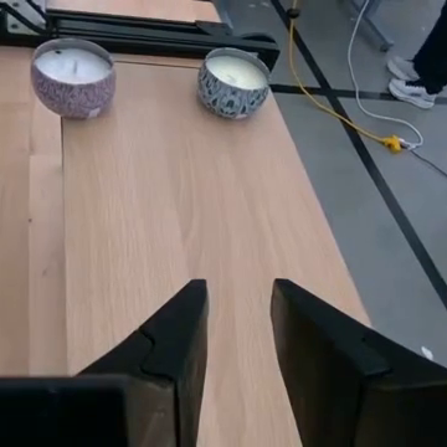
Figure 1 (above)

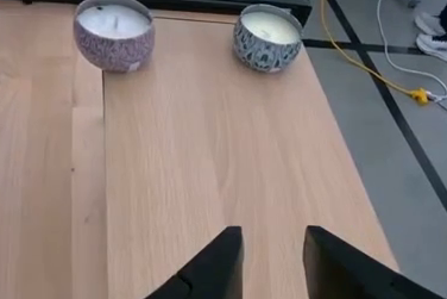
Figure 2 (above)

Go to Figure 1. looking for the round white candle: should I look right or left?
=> left
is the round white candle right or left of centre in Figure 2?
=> left
